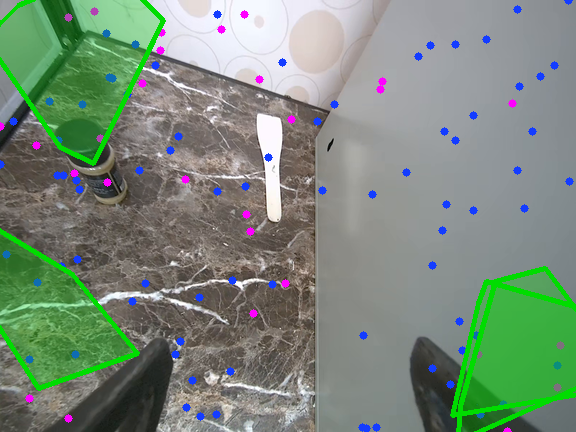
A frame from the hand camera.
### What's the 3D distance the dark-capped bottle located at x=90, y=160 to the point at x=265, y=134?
Around 27.6 centimetres

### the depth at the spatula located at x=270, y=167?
Around 42.3 centimetres

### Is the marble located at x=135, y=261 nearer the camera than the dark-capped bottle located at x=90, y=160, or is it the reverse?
The dark-capped bottle

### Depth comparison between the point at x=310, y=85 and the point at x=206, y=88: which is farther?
The point at x=310, y=85

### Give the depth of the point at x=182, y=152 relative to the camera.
Around 38.5 centimetres

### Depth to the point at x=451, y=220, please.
Around 16.2 centimetres

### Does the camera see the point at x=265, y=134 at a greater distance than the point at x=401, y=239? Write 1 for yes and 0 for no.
1

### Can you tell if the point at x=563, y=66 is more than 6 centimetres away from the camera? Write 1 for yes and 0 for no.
1

